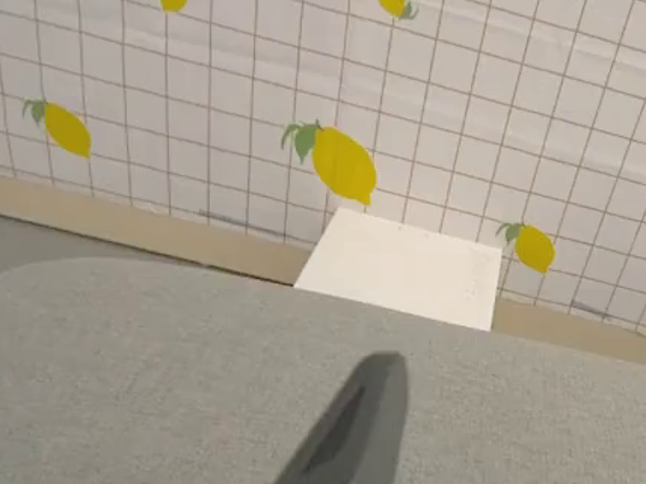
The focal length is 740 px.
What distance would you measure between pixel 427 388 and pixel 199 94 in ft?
2.136

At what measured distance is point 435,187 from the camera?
0.947 meters

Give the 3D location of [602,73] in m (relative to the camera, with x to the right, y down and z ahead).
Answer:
(0.315, -0.198, 0.818)

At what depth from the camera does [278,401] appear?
0.391 meters

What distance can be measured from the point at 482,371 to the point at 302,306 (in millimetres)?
119

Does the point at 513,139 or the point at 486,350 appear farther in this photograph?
the point at 513,139

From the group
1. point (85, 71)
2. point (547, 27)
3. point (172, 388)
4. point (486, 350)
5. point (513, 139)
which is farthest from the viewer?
point (85, 71)

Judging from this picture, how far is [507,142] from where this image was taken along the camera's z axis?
0.890 m

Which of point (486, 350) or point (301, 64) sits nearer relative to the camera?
point (486, 350)

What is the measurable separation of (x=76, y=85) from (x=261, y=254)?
296 millimetres

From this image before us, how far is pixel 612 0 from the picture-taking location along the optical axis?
2.552 feet

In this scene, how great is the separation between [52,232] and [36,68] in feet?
0.795

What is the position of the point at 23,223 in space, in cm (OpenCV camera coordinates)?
(-40.4, -2.1, 116.9)

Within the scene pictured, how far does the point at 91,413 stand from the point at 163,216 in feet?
2.363

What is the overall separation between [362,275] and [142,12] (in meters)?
0.384

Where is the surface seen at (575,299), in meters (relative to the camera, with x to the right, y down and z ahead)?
(0.341, 0.074, 0.969)

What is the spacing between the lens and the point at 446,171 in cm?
93.2

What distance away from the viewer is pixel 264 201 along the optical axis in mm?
1027

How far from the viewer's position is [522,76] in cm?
84.7

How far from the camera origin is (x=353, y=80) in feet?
2.981

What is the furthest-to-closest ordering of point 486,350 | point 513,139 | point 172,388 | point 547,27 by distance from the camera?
1. point 513,139
2. point 547,27
3. point 486,350
4. point 172,388

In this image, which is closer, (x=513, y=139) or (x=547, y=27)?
(x=547, y=27)

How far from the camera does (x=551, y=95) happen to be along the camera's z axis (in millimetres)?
847
